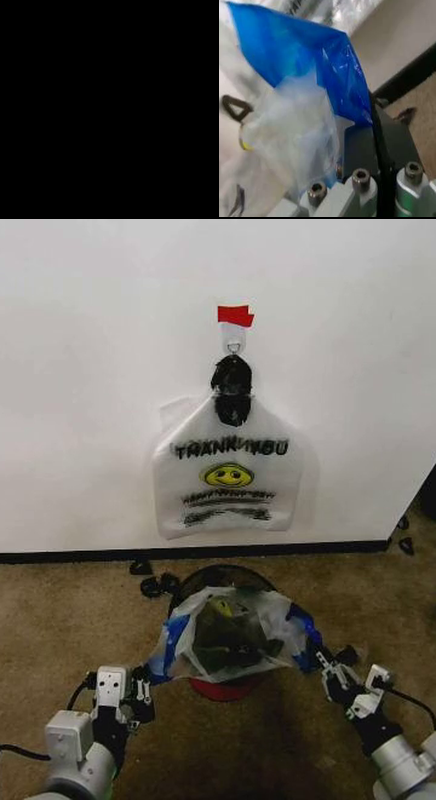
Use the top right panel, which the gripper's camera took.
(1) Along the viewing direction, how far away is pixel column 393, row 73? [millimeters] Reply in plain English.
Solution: In camera coordinates, pixel column 393, row 73 has a depth of 536 mm.
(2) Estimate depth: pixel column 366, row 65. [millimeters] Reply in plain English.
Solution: Measured from the camera, pixel column 366, row 65 is 544 mm away.
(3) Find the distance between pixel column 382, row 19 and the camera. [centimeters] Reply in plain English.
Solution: Pixel column 382, row 19 is at a depth of 47.5 cm.
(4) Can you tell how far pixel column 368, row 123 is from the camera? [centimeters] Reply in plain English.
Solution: Along the camera's viewing axis, pixel column 368, row 123 is 12.7 cm out.
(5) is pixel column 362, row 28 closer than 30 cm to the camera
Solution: no
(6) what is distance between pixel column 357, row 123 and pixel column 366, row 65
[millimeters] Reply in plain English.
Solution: The Euclidean distance from pixel column 357, row 123 to pixel column 366, row 65 measures 432 mm.
